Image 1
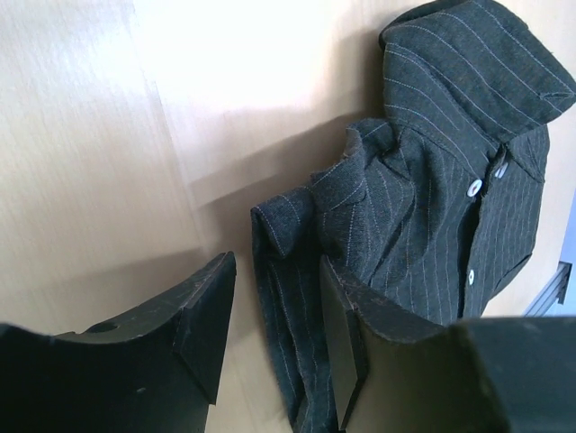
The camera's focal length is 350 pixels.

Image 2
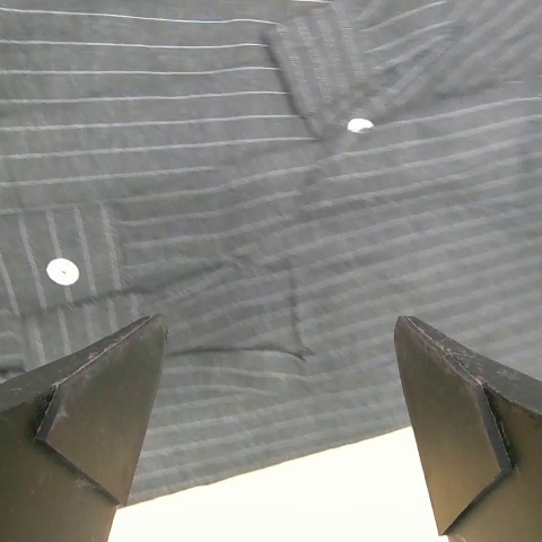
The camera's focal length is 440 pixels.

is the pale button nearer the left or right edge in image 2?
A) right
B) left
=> B)
